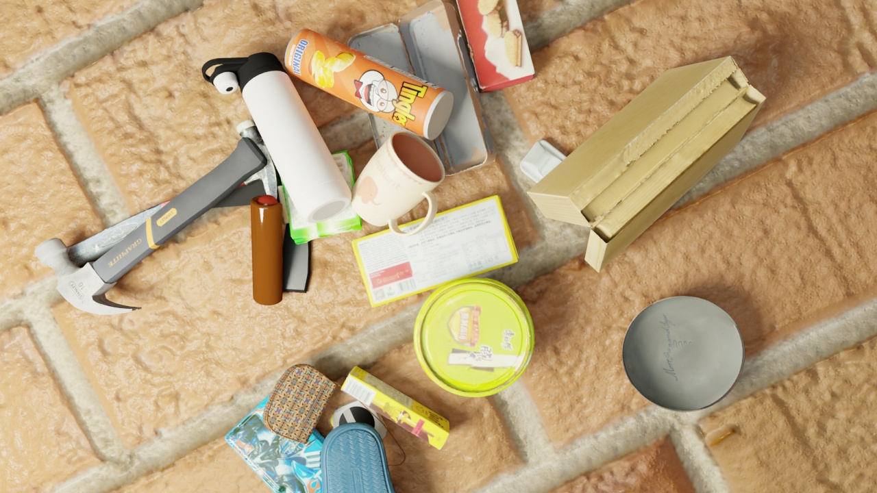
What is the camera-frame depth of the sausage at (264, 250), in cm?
80.6
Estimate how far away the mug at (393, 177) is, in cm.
77.2
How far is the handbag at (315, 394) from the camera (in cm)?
82.0
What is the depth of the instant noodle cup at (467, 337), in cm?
79.5
